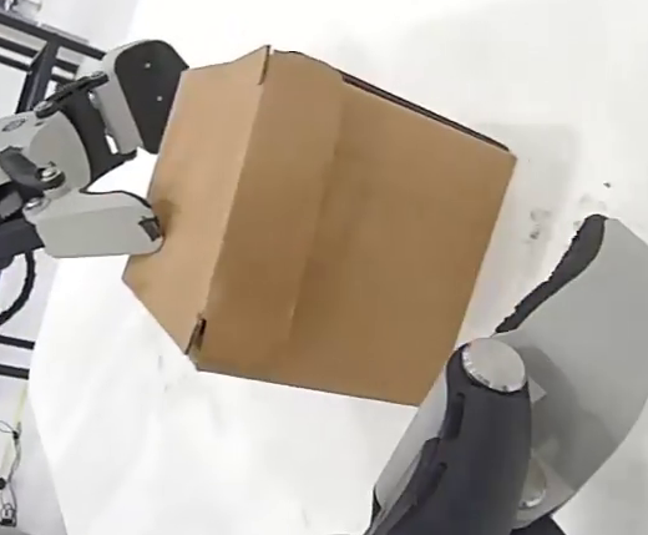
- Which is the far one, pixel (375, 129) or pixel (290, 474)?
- Pixel (290, 474) is more distant.
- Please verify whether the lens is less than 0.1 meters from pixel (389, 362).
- No.
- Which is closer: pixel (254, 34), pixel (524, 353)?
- I'd say pixel (524, 353).
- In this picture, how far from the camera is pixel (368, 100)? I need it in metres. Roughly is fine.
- 0.16 meters from the camera.
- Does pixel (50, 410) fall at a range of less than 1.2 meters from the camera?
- Yes.
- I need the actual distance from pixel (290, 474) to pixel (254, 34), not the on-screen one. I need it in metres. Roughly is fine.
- 0.24 meters
